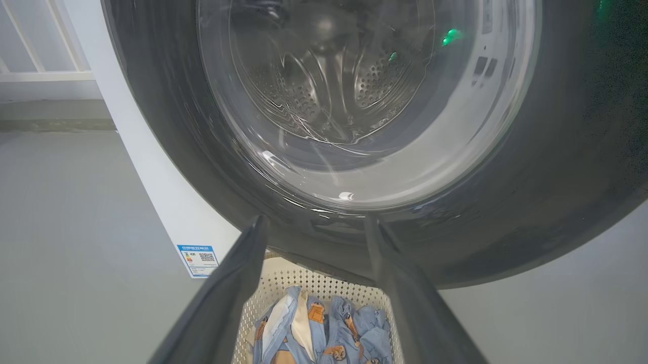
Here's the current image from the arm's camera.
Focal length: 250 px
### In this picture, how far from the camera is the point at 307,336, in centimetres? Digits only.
40.9

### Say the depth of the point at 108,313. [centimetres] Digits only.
47.6

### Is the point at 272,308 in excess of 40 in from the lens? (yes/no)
No

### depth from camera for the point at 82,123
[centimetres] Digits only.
101.7

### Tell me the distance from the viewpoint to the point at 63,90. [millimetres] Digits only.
1076

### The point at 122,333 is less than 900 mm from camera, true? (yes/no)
Yes

